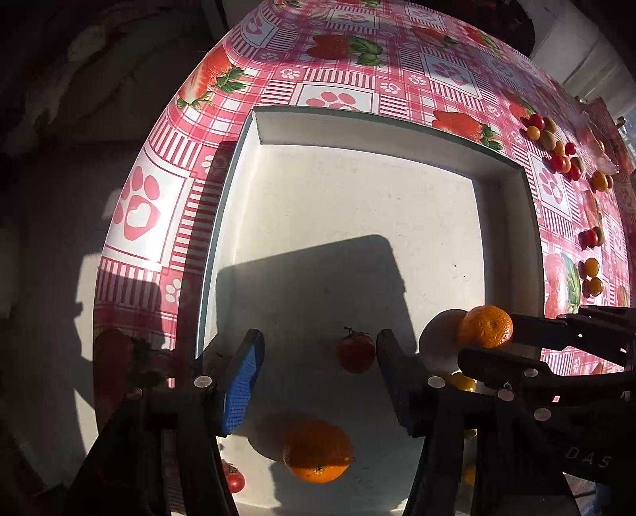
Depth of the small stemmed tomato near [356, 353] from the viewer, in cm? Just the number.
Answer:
11.8
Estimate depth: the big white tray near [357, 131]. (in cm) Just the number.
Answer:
15.0
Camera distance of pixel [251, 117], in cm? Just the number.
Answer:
13.4
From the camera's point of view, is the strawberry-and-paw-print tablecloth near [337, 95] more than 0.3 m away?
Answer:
no
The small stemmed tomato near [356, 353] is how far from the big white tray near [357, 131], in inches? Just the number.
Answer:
5.6
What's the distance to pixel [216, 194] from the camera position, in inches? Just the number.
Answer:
6.1
